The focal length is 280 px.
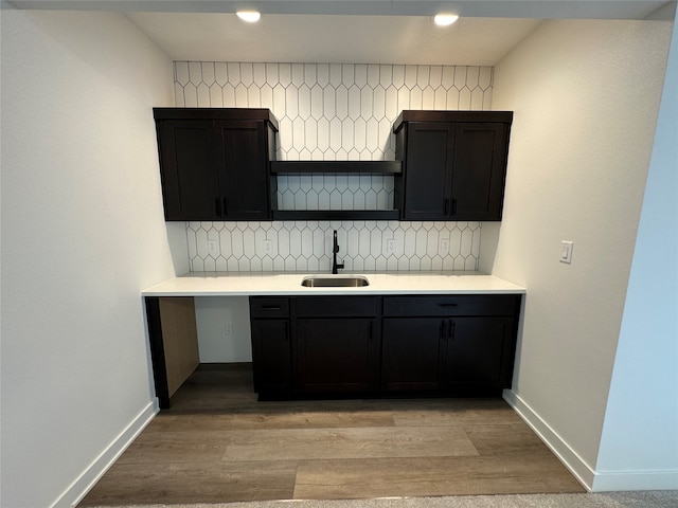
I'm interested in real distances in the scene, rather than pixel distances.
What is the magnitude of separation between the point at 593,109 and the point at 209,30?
230cm

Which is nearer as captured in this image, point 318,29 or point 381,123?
point 318,29

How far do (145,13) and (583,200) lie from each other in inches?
106

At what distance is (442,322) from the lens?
200 cm

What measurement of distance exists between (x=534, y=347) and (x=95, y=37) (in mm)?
3153

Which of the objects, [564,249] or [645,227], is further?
[564,249]

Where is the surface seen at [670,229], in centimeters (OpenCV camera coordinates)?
(142, -11, 120)

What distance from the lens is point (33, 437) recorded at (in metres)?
1.17

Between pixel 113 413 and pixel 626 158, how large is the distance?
9.56 ft

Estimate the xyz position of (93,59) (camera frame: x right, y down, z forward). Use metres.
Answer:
(-1.29, -1.02, 1.48)

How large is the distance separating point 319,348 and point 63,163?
5.70 ft

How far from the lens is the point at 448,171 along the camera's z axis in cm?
214

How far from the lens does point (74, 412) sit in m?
1.36

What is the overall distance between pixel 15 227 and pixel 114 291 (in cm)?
61

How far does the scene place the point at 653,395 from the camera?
4.43 feet

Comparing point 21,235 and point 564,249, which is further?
point 564,249

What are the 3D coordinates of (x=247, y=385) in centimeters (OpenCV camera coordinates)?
(-75, 108, 230)

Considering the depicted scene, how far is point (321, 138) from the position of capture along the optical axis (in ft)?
7.84

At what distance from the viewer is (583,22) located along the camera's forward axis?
4.83ft

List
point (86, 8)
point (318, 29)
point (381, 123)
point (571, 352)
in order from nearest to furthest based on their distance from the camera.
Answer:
point (86, 8) → point (571, 352) → point (318, 29) → point (381, 123)

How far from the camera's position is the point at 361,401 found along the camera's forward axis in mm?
2111

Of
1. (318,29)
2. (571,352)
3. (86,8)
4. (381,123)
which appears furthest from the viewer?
(381,123)

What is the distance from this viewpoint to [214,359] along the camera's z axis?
265cm
